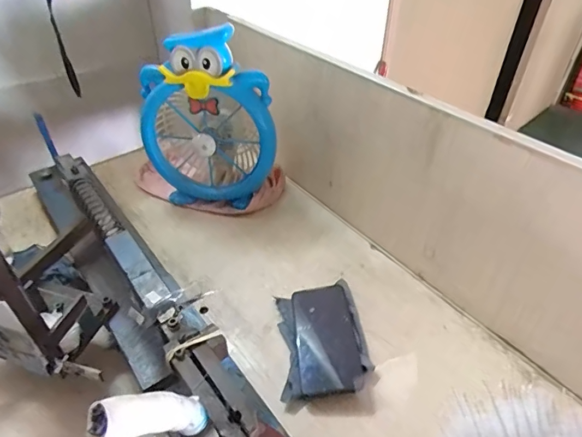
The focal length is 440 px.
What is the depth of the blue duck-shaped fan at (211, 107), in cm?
75.8
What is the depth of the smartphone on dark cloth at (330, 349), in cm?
58.2
